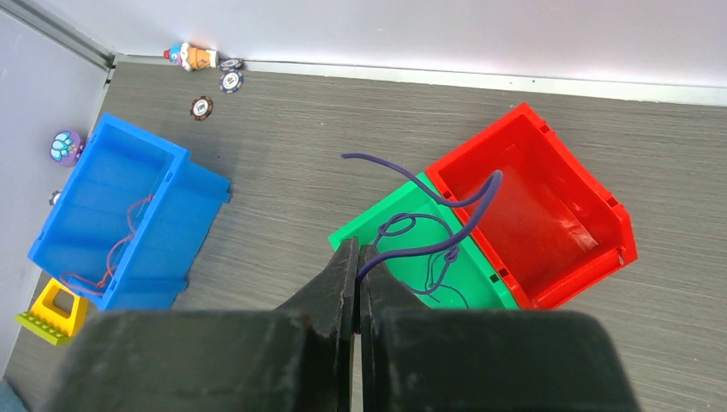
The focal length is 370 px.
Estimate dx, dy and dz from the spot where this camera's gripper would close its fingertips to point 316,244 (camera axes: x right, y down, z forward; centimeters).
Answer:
(-6.0, 3.0, 32.7)

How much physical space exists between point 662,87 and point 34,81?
0.894 meters

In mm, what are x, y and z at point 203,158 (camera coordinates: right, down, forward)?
(-243, -73, 553)

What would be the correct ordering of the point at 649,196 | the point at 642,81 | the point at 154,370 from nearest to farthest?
the point at 154,370, the point at 649,196, the point at 642,81

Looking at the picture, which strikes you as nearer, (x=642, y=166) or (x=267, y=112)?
(x=642, y=166)

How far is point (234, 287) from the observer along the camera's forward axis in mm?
495

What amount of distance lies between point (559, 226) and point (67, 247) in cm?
60.9

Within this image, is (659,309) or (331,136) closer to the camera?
(659,309)

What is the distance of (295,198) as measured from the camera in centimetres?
49.8

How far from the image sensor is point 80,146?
641 millimetres

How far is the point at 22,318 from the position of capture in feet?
1.775

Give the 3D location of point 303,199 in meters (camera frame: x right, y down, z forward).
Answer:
(-0.082, -0.010, 0.494)

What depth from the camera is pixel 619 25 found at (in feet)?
1.141

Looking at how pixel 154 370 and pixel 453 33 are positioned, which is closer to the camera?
pixel 154 370

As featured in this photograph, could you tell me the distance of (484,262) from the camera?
13.49 inches

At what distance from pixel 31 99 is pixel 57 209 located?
28.1 centimetres

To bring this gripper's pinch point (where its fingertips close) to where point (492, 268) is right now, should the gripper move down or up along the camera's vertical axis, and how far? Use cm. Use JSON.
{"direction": "down", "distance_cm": 3.9}

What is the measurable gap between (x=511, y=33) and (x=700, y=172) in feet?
0.795

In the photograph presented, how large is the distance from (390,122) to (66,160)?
565 millimetres

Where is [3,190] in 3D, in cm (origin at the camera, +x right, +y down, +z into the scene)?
(-57.9, -2.6, 58.6)

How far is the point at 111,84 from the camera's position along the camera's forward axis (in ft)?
2.107

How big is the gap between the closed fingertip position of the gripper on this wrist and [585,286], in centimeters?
30.5

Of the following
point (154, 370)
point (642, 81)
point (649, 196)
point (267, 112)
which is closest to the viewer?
point (154, 370)

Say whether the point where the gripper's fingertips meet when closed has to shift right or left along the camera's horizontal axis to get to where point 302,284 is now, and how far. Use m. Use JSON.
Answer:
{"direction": "left", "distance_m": 0.077}

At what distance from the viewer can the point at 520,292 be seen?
1.089ft

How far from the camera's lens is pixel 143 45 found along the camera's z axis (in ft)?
2.012

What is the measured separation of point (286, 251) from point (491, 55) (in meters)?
0.348
